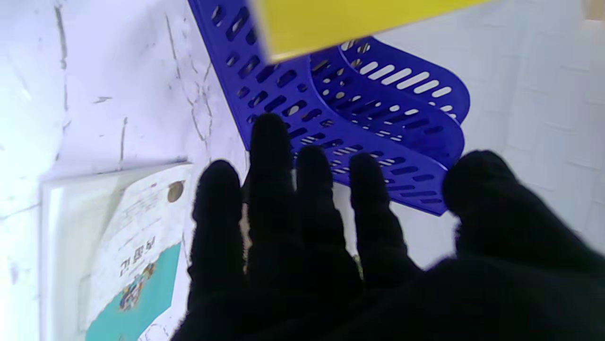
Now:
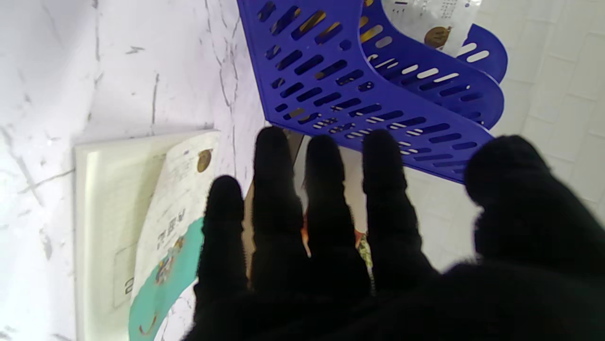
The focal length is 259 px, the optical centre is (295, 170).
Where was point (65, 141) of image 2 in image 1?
[32, 179]
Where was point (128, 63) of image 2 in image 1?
[96, 110]
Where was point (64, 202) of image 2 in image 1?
[29, 232]
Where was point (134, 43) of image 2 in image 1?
[102, 94]
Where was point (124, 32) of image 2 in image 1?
[91, 86]
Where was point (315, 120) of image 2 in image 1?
hidden
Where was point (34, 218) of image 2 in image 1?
[0, 246]
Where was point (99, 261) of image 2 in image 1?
[64, 286]
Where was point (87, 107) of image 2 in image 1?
[54, 149]
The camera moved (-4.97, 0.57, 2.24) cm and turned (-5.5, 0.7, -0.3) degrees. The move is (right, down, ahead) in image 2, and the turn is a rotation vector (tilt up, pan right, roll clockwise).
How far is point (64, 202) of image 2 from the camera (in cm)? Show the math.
Match in image 1: (29, 232)
Lens distortion: too large to triangulate
Estimated depth ~ 17.1 cm
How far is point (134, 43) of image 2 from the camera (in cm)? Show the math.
Match in image 1: (102, 94)
Lens distortion: small
With the camera's turn undone = (102, 94) rotated by (5.5, -0.7, 0.3) degrees = (91, 64)
Shift in x = 91 - 134 = -43 px
Pixels from centre = 91 - 295 = -204 px
Depth = (focal length * move right - pixels from centre * move ahead) / shift = (259 * (-4.97) - (-204) * 2.24) / (-43) = (-1287.23 - (-456.96)) / (-43) = -830.27 / (-43) = 19.3 cm
